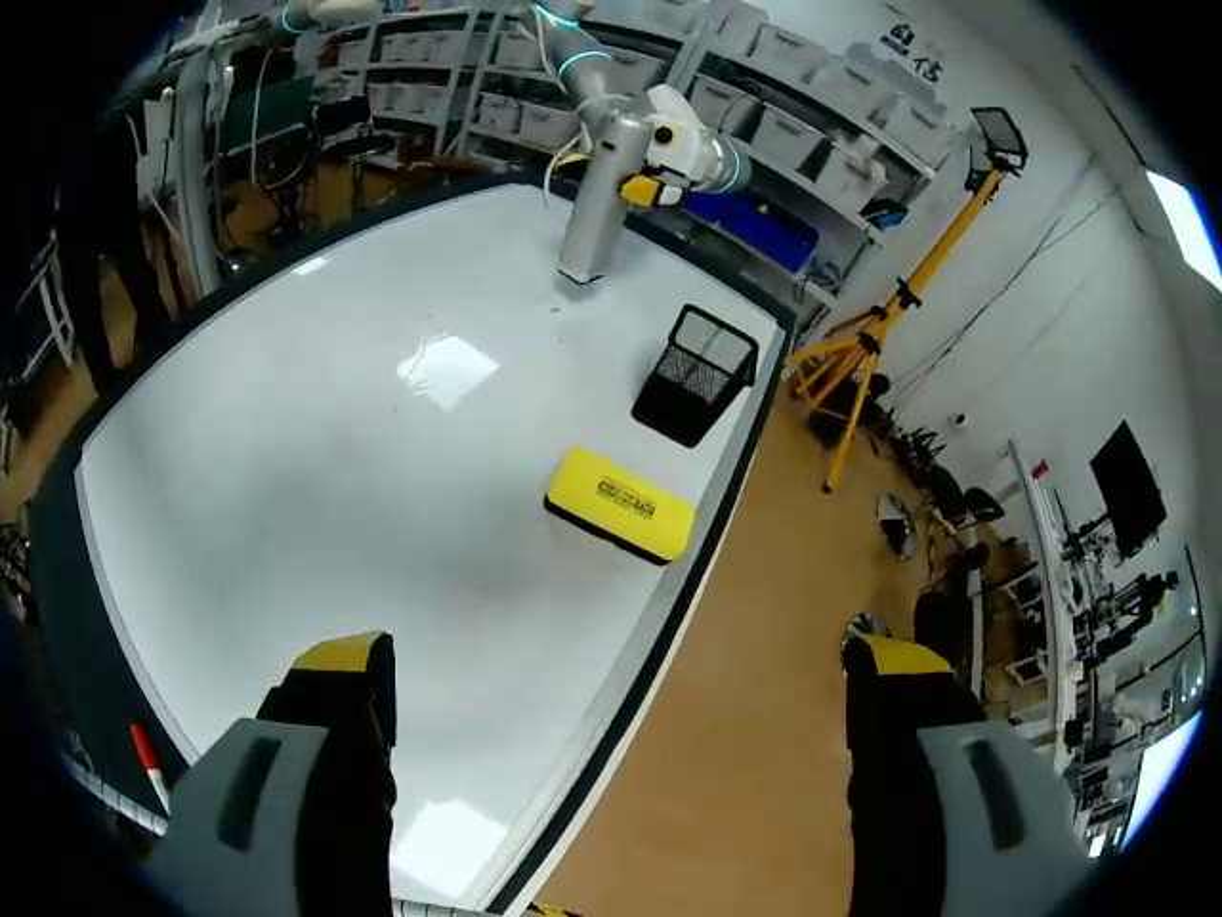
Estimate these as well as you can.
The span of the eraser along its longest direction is 10.8 centimetres.
